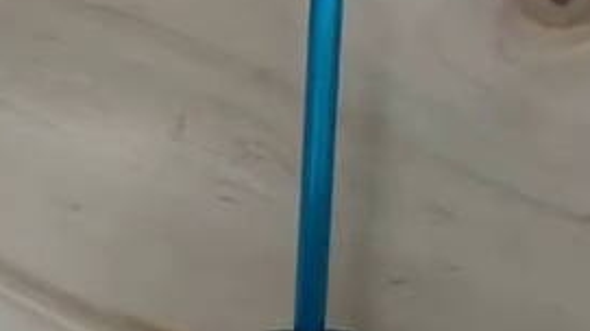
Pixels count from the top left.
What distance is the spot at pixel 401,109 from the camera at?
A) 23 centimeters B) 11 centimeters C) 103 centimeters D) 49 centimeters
B
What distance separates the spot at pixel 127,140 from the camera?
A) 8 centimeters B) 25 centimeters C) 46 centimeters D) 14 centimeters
D
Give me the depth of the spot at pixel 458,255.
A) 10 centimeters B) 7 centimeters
A
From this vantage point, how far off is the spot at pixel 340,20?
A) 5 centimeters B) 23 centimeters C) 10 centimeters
C
